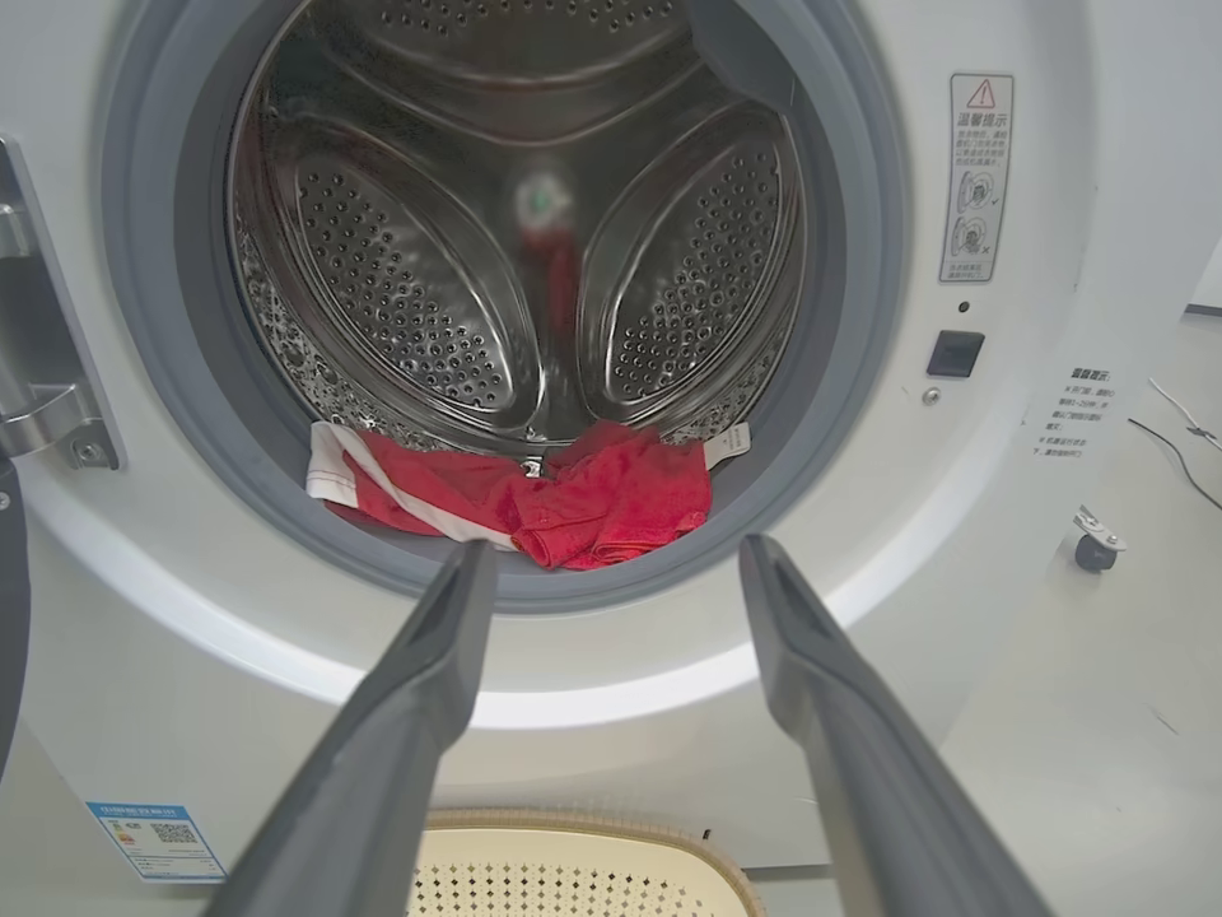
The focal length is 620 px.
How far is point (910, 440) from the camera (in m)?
0.309
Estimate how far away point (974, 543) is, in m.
0.331
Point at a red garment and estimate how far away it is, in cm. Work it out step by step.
Location: (625, 498)
Edge pixels: (322, 497), (710, 494)
Size in pixels = sqrt((710 - 322)^2 + (497 - 494)^2) = 388 px
True size ≈ 20.2 cm
Distance = focal length * true size / size in pixels = 620 * 20.2 / 388 = 32.3 cm
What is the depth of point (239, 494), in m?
0.306
